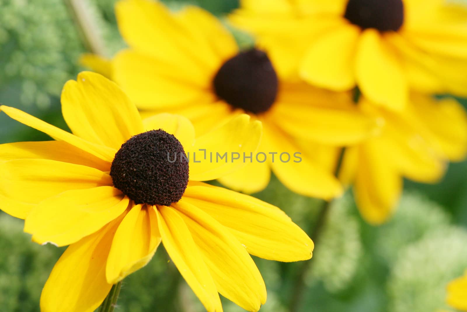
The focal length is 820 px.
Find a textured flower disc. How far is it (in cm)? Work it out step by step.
Location: (151, 168)
Edges: (115, 156), (188, 181)
Size in pixels = sqrt((188 - 115)^2 + (181 - 156)^2) = 77 px
Physical size ≈ 1.7 cm
Distance = focal length * physical size / size in pixels = 820 * 1.7 / 77 = 18.1 cm
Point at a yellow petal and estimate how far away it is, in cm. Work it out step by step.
Location: (253, 223)
Edges: (188, 187), (311, 256)
Size in pixels = sqrt((311 - 188)^2 + (256 - 187)^2) = 141 px
Physical size ≈ 3.2 cm
Distance = focal length * physical size / size in pixels = 820 * 3.2 / 141 = 18.6 cm
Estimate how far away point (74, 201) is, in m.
0.17
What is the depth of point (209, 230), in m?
0.18
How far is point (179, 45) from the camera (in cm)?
27.6
